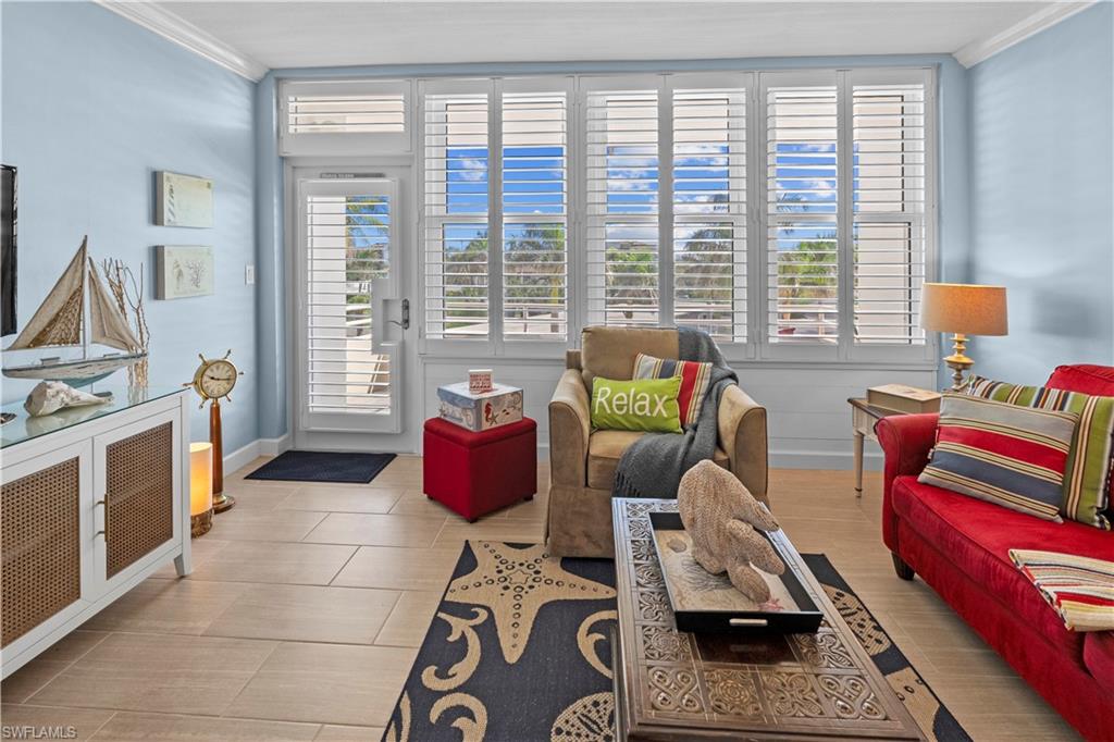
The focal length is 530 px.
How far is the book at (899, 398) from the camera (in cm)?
286.0
